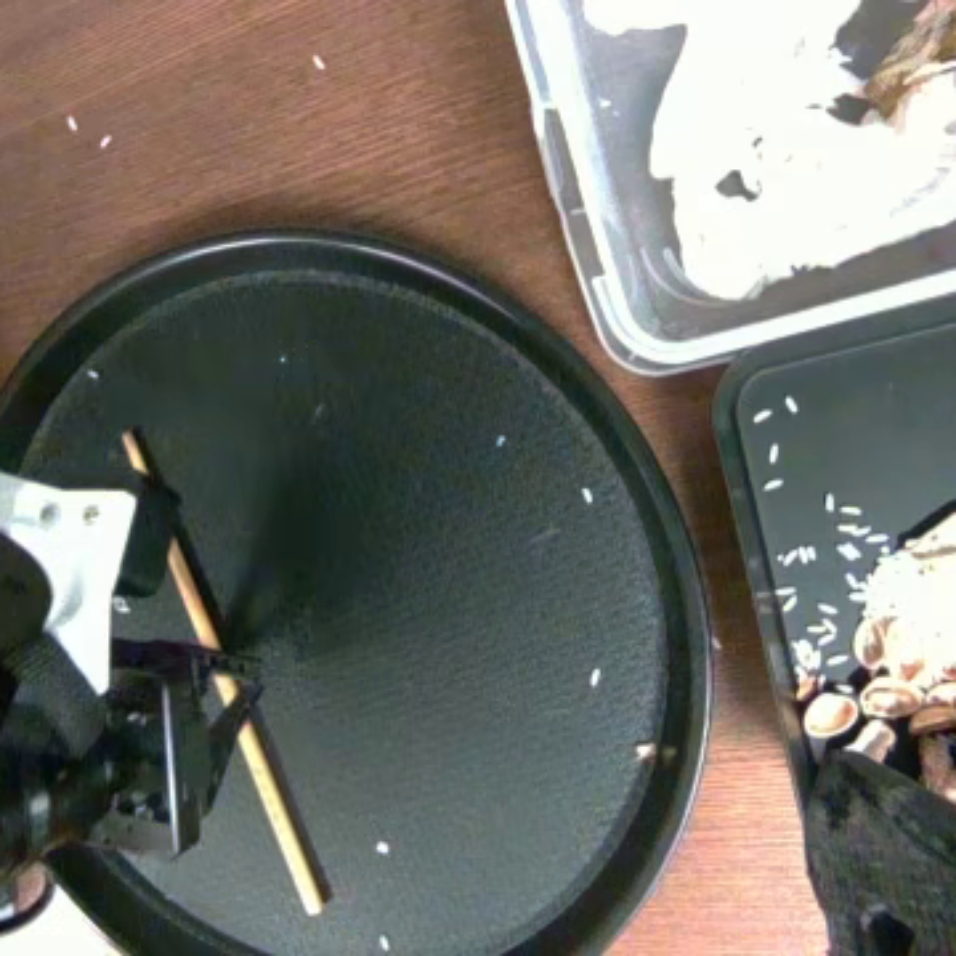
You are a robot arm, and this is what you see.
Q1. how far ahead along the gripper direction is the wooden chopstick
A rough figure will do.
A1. 23 centimeters from the fingertips.

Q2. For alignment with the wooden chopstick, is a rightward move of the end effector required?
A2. No

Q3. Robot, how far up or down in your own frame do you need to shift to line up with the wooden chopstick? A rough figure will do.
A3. A correction of 25 centimeters down.

